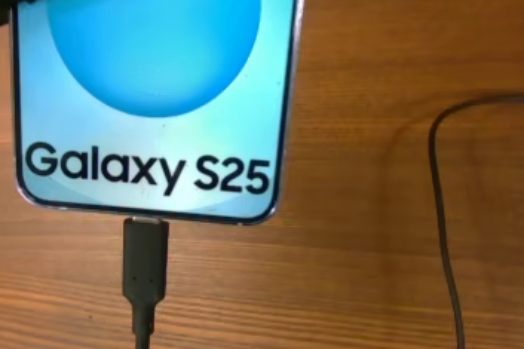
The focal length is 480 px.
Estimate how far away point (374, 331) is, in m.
0.337
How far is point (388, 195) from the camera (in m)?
0.342
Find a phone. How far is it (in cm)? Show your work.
Pixel: (156, 51)
Endpoints: (15, 93), (290, 93)
Apparent size = 290 - 15 = 275 px
True size ≈ 7.0 cm
Depth = focal length * true size / apparent size = 480 * 7.0 / 275 = 12.2 cm
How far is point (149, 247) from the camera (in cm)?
13.4
